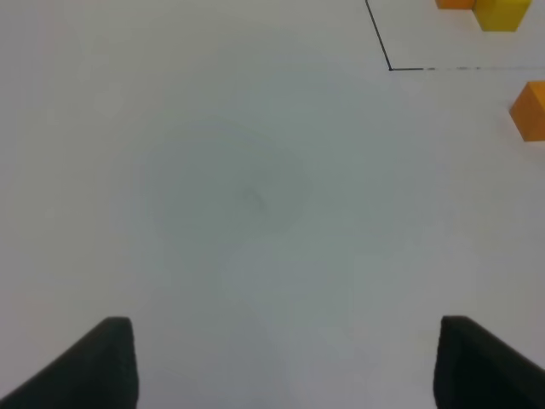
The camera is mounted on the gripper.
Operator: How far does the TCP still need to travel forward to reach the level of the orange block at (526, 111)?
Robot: About 364 millimetres.
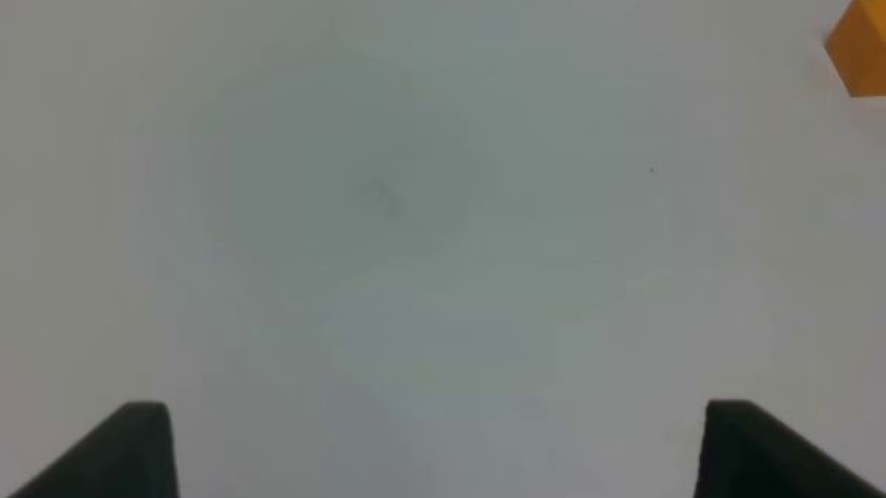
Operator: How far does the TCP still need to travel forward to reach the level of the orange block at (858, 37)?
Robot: About 363 millimetres.
